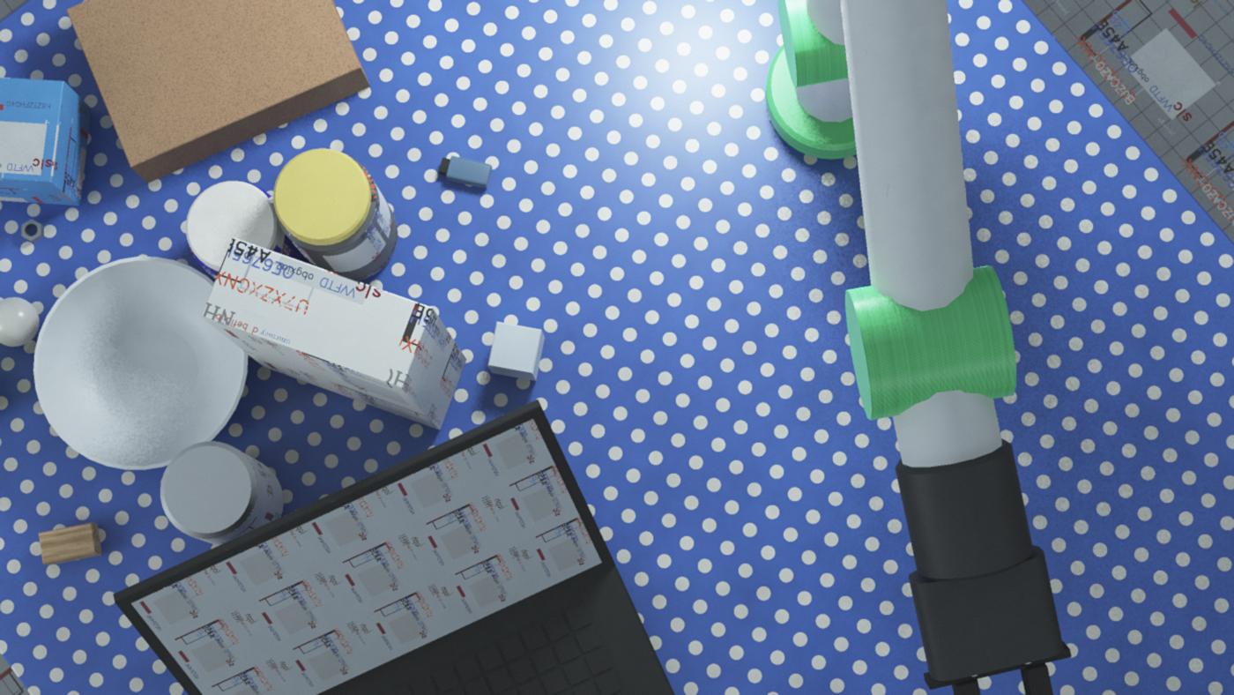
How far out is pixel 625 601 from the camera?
1.682 meters

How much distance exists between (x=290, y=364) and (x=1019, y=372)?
0.577 meters

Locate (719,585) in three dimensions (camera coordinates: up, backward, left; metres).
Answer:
(-0.188, -1.693, -0.081)

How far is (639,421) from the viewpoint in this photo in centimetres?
171.8

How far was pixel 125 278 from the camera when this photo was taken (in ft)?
5.649

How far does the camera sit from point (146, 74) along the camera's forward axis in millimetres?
1727

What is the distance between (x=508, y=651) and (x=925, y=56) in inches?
25.52

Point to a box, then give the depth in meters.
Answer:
(211,71), 1.725 meters

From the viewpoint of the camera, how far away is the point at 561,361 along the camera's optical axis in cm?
172.9

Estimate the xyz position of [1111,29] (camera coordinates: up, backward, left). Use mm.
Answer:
(373, -2512, -581)

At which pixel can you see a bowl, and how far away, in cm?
(137, 364), 173.8 cm

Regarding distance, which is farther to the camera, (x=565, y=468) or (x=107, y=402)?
(x=107, y=402)

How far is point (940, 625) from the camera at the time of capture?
1316mm

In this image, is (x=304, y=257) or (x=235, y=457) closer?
(x=235, y=457)

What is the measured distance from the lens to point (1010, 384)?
1.285m

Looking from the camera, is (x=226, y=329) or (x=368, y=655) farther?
(x=368, y=655)

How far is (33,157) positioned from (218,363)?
0.218 metres

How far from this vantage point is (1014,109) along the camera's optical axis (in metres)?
1.749

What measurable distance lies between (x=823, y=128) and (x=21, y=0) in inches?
49.25
